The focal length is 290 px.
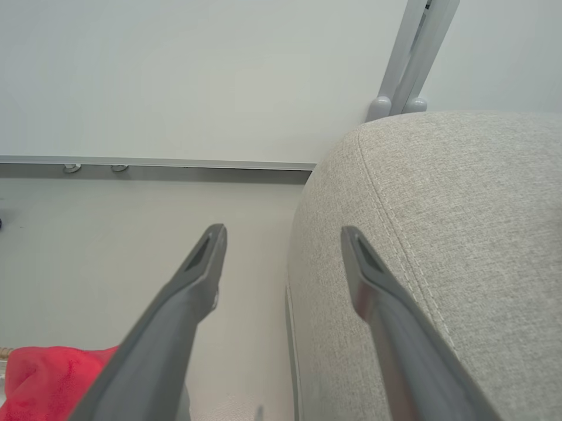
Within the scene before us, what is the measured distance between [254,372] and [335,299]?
0.912ft

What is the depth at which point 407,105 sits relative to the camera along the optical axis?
1.767ft

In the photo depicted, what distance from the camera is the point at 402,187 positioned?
207 millimetres

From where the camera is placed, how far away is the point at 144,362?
0.059 m

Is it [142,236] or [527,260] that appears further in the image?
[142,236]

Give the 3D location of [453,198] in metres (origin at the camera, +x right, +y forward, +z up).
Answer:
(0.112, 0.188, 0.008)

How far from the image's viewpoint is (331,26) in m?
0.439

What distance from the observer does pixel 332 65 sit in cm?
48.1

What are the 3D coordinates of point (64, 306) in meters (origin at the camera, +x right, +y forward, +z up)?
(-0.353, 0.449, -0.158)

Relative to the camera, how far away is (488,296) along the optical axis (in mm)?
145

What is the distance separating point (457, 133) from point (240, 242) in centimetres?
41.7

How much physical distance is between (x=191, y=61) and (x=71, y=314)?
0.453 metres

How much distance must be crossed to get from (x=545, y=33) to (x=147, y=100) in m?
0.678

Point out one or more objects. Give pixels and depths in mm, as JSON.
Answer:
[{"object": "metal post", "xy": [413, 52], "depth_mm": 475}]

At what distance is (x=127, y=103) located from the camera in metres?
0.504

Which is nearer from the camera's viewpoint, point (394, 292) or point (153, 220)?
point (394, 292)

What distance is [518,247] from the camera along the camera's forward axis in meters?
0.157
